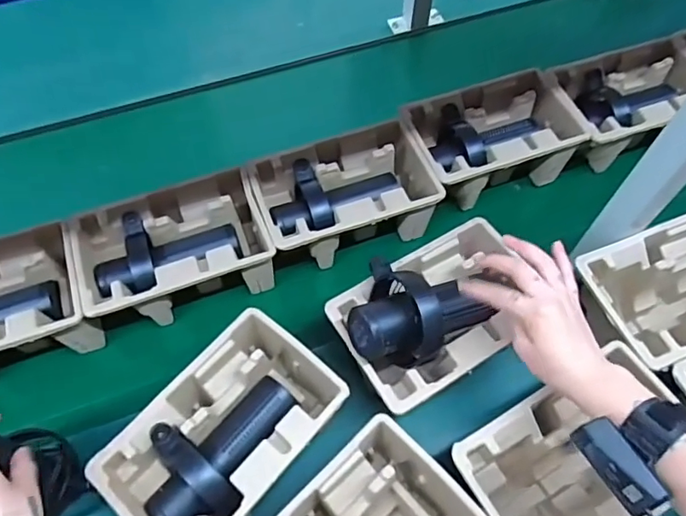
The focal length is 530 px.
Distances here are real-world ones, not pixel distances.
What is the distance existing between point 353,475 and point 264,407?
116 millimetres

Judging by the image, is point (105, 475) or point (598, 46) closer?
point (105, 475)

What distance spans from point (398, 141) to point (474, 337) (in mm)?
303

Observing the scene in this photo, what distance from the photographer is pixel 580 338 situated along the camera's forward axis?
0.48 metres

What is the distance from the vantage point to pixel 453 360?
1.833 feet

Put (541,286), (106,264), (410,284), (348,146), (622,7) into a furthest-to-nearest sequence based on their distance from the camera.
(622,7), (348,146), (106,264), (410,284), (541,286)

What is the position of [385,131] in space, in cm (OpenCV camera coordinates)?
(5.8, -17.4, 73.3)

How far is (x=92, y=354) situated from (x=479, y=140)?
1.910 ft

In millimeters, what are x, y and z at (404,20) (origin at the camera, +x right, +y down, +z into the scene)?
(110, -428, 964)

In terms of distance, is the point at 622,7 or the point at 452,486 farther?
the point at 622,7

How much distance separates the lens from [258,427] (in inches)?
21.69

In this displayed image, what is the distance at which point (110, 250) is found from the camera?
0.67 m

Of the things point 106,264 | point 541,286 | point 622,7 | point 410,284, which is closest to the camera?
point 541,286

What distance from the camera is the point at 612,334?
57.5 centimetres

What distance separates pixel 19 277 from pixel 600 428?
664 millimetres

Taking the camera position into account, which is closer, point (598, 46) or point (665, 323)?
point (665, 323)

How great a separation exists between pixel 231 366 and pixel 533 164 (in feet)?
1.71

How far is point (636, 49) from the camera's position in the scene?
31.54 inches

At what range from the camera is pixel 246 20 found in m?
1.01

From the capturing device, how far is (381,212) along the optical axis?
2.156 feet

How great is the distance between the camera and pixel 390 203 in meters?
0.66

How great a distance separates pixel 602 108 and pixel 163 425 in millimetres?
703

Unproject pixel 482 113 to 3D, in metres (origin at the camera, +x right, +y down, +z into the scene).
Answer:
(0.195, -0.202, 0.743)
